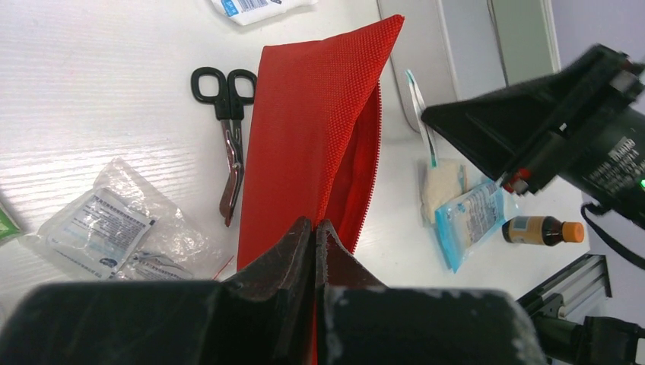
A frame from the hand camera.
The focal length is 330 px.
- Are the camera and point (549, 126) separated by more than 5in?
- Yes.
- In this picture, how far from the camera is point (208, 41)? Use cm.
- 29.7cm.
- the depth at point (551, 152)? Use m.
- 0.203m.
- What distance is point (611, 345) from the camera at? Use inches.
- 17.2in.
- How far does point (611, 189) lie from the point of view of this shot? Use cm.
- 19.9cm.
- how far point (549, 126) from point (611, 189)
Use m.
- 0.053m.
